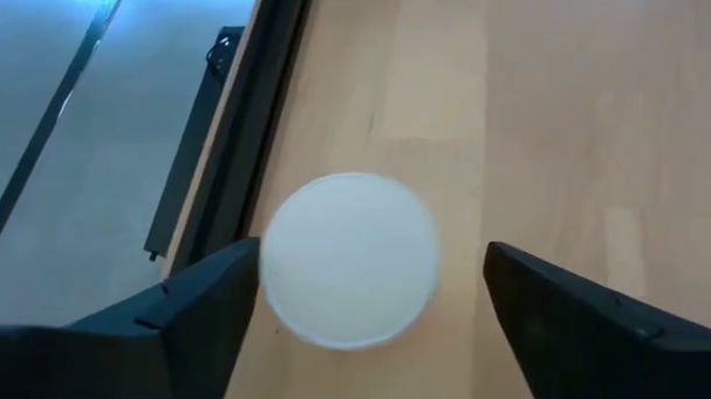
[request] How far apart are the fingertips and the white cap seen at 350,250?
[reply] 1.7 cm
